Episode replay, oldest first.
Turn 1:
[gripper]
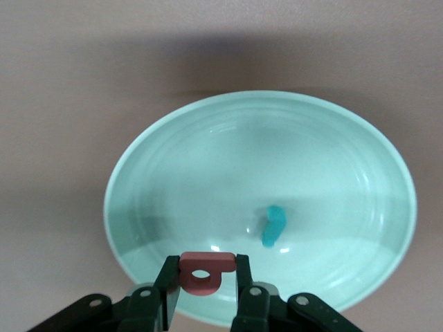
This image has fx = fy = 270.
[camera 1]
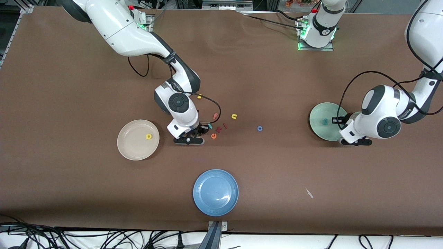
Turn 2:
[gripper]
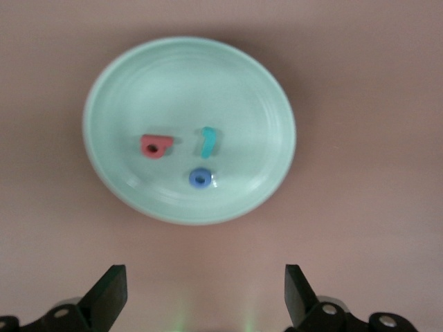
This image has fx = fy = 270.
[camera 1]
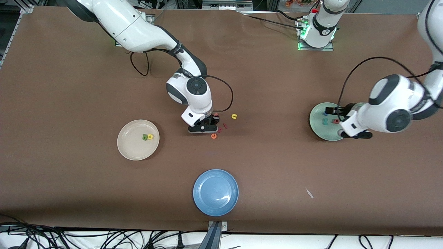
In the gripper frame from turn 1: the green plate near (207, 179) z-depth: 17.9 centimeters
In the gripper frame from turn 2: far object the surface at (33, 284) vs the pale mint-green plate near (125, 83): the surface at (33, 284)
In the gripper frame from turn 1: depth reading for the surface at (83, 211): 20.3 centimeters
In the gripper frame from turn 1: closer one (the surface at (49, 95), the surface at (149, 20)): the surface at (149, 20)
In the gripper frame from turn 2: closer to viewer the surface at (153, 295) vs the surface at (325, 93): the surface at (325, 93)
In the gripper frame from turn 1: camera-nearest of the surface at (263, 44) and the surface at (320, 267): the surface at (263, 44)
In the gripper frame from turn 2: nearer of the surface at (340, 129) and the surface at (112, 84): the surface at (112, 84)
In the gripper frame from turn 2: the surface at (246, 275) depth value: 41.1 centimeters
